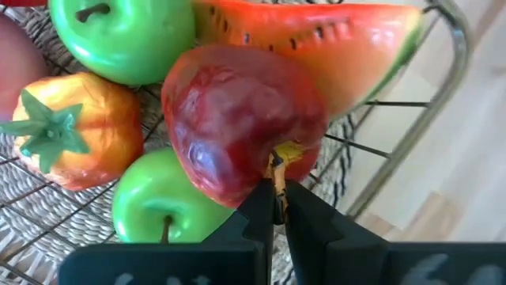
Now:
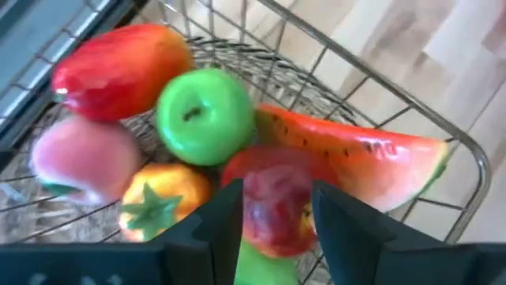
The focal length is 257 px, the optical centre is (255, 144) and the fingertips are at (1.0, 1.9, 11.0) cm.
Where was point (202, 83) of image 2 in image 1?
out of view
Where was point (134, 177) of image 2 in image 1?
[22, 89]
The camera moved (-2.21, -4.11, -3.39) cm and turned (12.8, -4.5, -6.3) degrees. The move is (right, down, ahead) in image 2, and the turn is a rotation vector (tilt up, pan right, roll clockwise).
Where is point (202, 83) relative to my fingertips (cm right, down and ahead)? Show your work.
Same point in image 1: out of view, so can't triangulate
Depth ≈ 18.0 cm
Right of the camera = (x − centre x) × depth ÷ focal length = (202 − 255) × 18.0 ÷ 257 = -3.7 cm
Down from the camera = (y − centre y) × depth ÷ focal length = (83 − 144) × 18.0 ÷ 257 = -4.3 cm
Offset = (right, down, depth) − fingertips = (-3.7, -4.3, 18.0) − (1.0, 1.9, 11.0) = (-4.7, -6.2, 7.0) cm
Between the fingers? no
